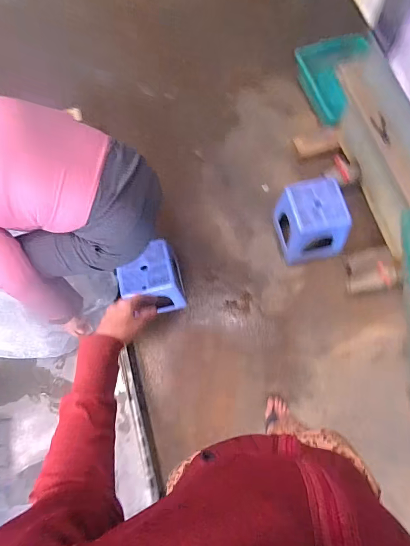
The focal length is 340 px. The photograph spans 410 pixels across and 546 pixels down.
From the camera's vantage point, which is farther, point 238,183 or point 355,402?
point 238,183

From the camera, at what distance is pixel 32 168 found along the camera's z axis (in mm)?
899

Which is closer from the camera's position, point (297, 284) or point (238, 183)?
point (297, 284)

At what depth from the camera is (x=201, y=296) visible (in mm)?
1531

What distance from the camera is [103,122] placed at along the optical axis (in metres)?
1.96

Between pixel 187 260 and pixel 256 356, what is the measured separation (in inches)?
21.43

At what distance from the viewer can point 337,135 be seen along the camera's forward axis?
173.7 centimetres

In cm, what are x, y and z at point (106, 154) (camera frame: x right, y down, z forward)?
(-25.4, -30.1, 95.4)

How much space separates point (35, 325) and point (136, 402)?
47.6 cm

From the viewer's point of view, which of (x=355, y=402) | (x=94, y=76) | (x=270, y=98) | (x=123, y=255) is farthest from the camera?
(x=94, y=76)

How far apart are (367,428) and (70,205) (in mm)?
1285

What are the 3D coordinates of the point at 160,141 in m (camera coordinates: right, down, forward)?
(-0.219, -0.657, 1.876)

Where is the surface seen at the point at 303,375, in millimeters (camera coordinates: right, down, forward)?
(410, 427, 1347)

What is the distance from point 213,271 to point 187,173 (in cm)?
53.3

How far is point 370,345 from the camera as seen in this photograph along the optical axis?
4.291ft

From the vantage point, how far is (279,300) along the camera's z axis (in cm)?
147.8

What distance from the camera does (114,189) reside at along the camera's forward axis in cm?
96.3

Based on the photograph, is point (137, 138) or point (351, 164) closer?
point (351, 164)

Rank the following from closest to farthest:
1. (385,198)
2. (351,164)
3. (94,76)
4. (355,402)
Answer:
(355,402)
(385,198)
(351,164)
(94,76)

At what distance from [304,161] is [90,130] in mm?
1214

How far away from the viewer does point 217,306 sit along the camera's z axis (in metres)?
1.50

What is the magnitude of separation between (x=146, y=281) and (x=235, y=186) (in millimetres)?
717

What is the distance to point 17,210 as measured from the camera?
0.92 m
